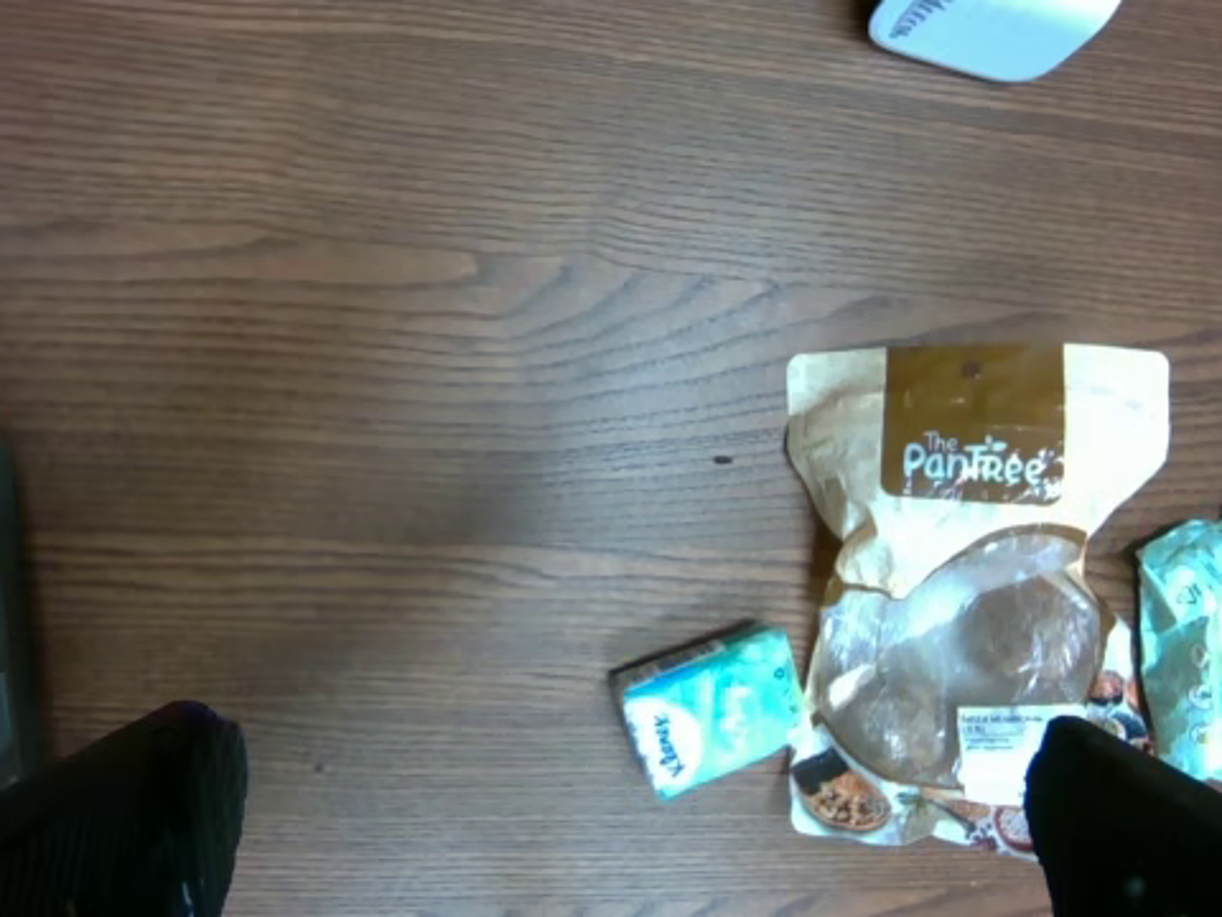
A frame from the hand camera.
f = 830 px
Let's figure out how wide the teal packet at (711,701) is. Give it in centimetres.

Approx. 7.5 centimeters

